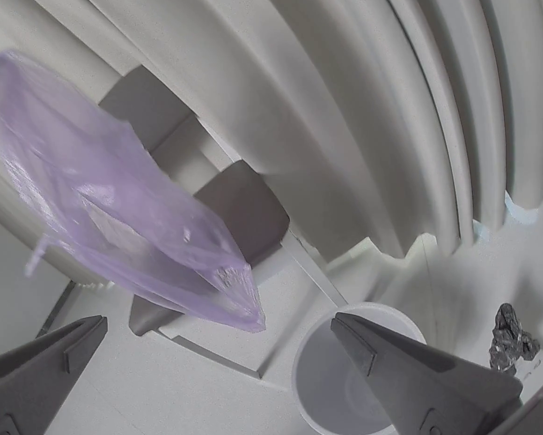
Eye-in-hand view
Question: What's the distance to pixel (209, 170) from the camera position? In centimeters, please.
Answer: 75.7

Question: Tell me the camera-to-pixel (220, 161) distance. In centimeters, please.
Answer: 74.3

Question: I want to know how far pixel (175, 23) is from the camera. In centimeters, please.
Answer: 32.2

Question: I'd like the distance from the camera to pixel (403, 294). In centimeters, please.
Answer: 60.9

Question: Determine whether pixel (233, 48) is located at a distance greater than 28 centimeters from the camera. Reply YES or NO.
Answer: YES

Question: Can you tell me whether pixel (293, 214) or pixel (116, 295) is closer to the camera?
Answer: pixel (293, 214)

